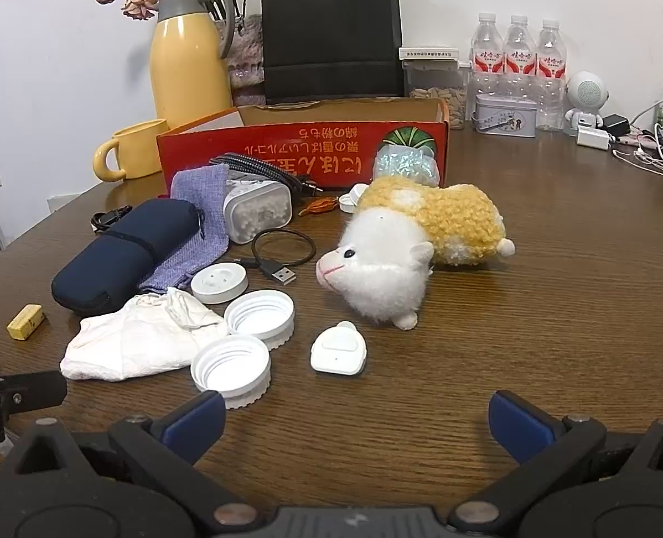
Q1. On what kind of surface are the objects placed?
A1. The objects are placed on a dark brown table with a wood-grain surface.

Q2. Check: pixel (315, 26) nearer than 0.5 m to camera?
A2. No

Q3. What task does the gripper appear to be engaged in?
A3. Approaching objects, possibly to pick one up

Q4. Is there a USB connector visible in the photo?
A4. Yes, a USB connector on a short black cable is visible.

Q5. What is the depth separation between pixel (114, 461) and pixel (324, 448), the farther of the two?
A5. Approximately 0.094 m

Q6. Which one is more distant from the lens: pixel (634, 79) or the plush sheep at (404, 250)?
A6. Pixel (634, 79)

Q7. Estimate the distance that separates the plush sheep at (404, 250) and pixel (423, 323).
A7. Approximately 0.047 m

